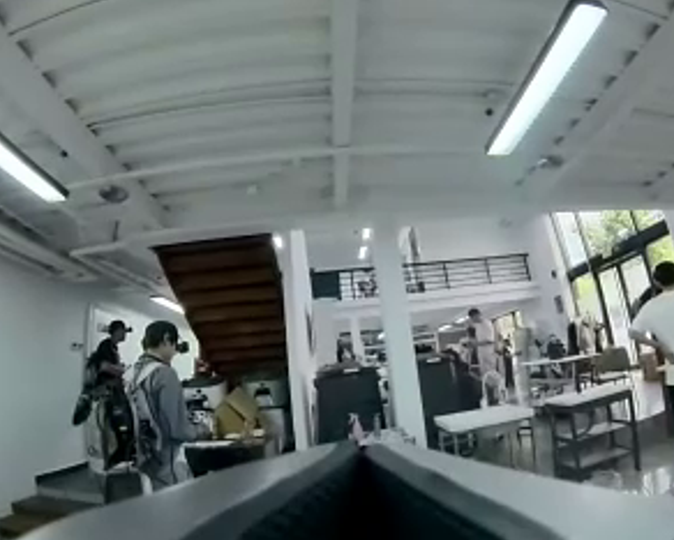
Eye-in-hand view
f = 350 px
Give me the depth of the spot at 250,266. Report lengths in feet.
The distance between the lens and the spot at 250,266 is 12.5 ft.
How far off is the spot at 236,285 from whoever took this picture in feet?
The spot at 236,285 sits 12.9 ft from the camera.
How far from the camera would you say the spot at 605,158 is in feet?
The image puts the spot at 605,158 at a depth of 9.0 ft.
